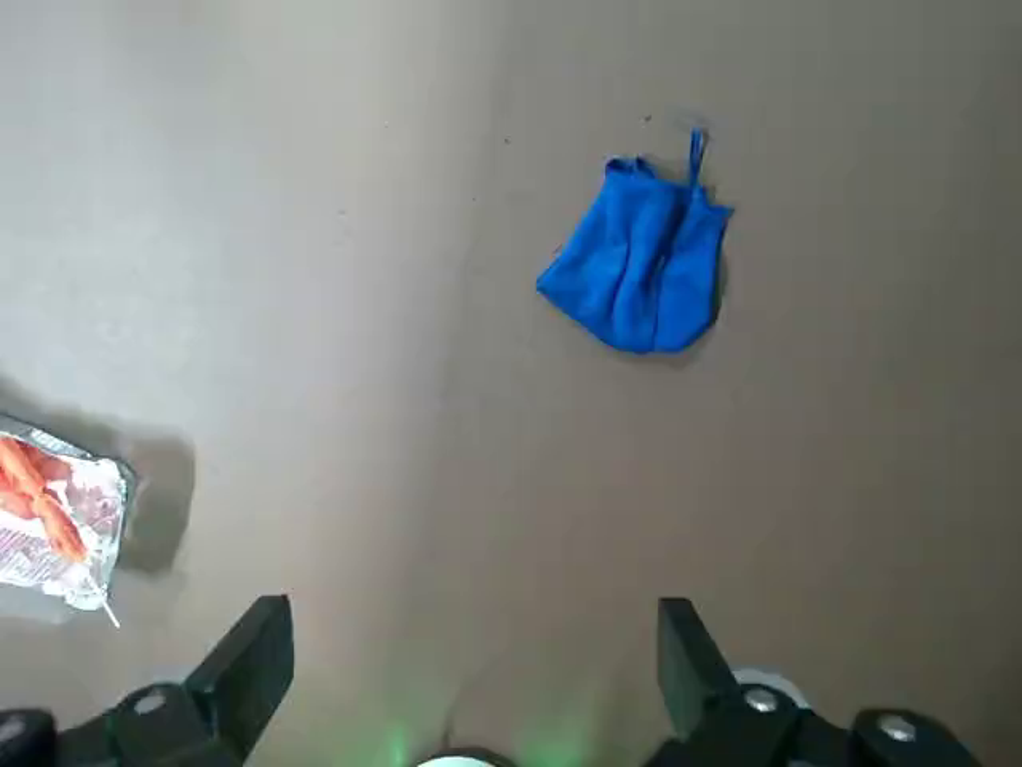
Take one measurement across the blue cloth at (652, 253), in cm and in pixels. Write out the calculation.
Real size ≈ 16.1 cm
Opposite edges: (601, 340), (697, 179)
Size in pixels = √((697 - 601)² + (340 - 179)²) = 187 px
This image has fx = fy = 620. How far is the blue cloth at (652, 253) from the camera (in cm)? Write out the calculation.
Depth = focal length · real size / size in pixels = 620 · 16.1 / 187 = 53.4 cm
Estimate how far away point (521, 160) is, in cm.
53.0
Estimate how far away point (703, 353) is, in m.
0.571
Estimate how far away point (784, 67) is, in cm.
51.4
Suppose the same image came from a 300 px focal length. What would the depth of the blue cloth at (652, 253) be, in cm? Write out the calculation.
Depth = focal length · real size / size in pixels = 300 · 16.1 / 187 = 25.8 cm
